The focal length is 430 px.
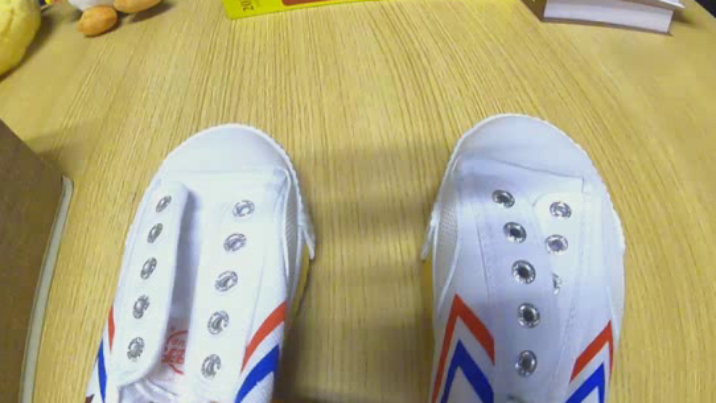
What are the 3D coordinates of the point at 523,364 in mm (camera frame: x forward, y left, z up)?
(129, -59, -59)

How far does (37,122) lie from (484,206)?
36.9 centimetres

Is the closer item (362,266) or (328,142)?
(362,266)

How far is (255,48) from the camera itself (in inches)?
12.63

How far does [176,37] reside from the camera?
343 millimetres

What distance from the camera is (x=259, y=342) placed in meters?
0.133

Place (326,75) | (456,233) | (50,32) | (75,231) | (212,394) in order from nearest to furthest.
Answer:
(212,394) → (456,233) → (75,231) → (326,75) → (50,32)

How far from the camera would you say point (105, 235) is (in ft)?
0.757

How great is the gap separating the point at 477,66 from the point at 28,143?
36.9cm

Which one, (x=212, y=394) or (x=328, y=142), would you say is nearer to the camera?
(x=212, y=394)

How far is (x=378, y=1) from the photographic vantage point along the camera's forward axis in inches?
13.58

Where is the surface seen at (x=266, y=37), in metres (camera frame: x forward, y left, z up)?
(0.327, 0.067, 0.155)

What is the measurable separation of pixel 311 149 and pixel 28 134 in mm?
264

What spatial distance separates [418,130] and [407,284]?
11.0cm

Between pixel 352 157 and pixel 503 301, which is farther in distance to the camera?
pixel 352 157

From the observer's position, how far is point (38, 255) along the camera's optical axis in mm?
205

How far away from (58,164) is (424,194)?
10.39 inches

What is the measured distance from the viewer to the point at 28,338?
0.587 feet

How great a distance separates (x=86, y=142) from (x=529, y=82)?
1.084 ft

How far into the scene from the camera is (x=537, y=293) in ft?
0.469

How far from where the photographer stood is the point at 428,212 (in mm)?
228

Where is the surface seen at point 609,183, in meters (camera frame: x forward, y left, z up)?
(0.232, -0.155, 0.015)

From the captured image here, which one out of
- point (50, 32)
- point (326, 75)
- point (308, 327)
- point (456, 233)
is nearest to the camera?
point (456, 233)
